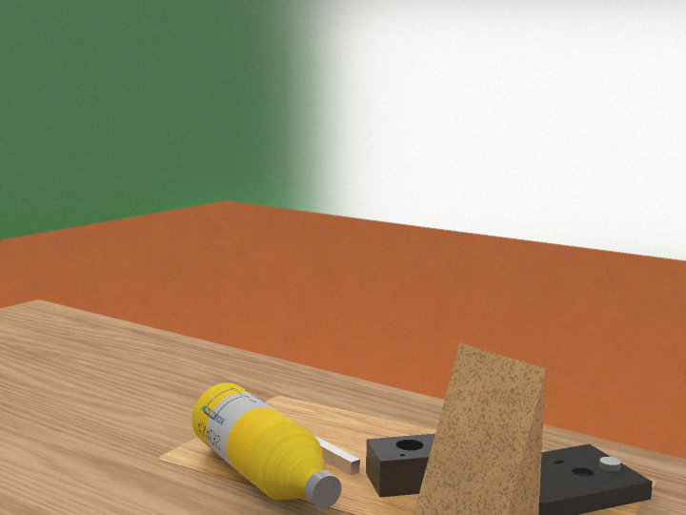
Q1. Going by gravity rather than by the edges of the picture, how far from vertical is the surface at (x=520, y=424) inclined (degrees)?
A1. 20

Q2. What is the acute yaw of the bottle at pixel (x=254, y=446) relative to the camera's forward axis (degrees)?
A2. 32

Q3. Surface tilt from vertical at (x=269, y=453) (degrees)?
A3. 33

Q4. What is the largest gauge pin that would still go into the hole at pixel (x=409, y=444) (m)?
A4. 0.027

